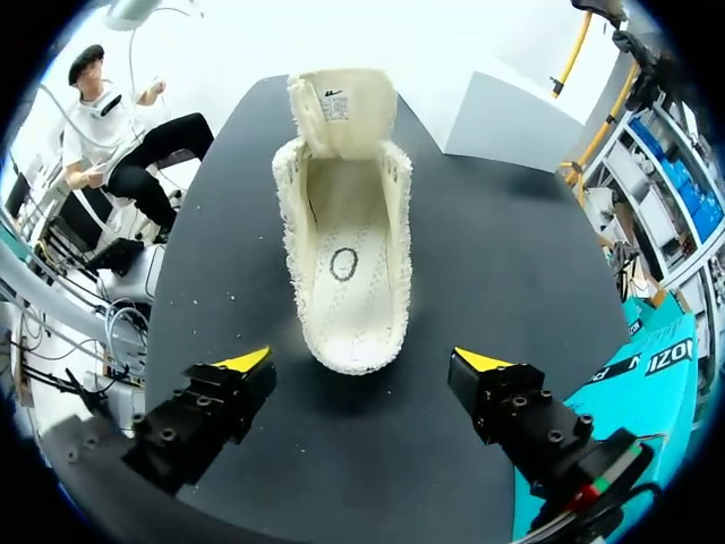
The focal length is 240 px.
Q1. Compute the depth of pixel (428, 240) in camera coordinates.
1) 23.1 cm 2) 14.2 cm
A1. 1

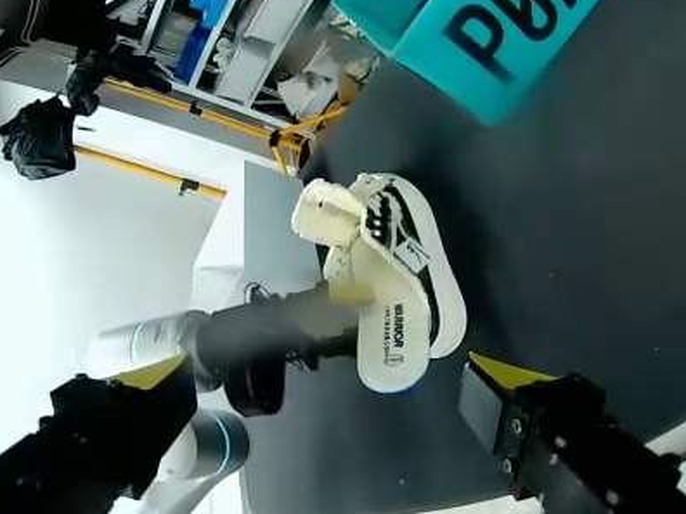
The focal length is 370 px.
Q2. Compute the depth of pixel (30, 341) in camera coordinates.
1) 55.6 cm 2) 117.7 cm
A2. 2

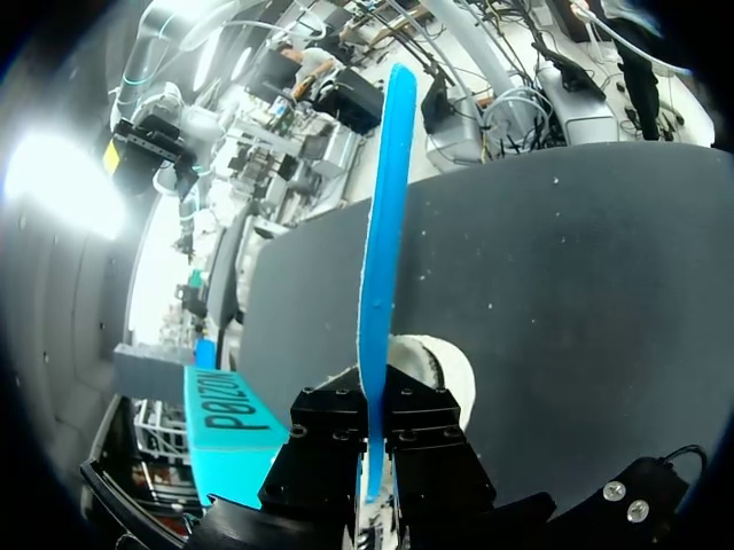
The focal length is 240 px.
Q3. Compute the depth of the insole near (383, 229) in camera coordinates.
1) 15.3 cm 2) 10.6 cm 3) 7.3 cm
A3. 3

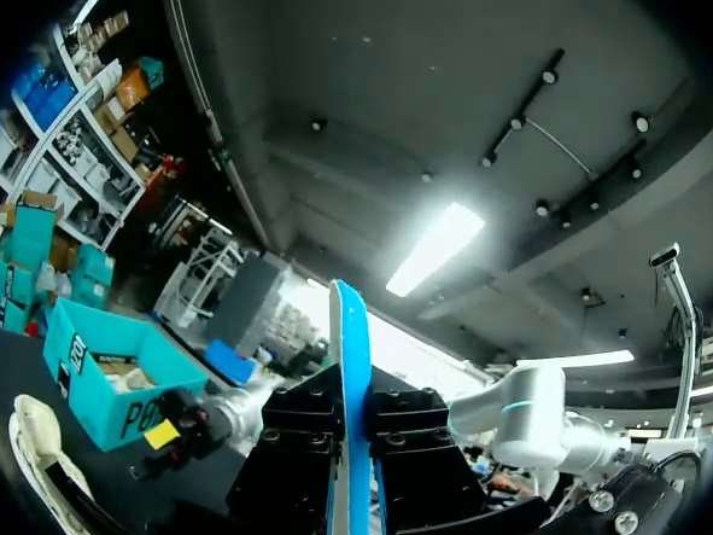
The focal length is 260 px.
Q4. Compute the depth of the insole near (351, 379) in camera coordinates.
1) 27.8 cm 2) 5.4 cm 3) 9.3 cm 4) 16.1 cm
A4. 3

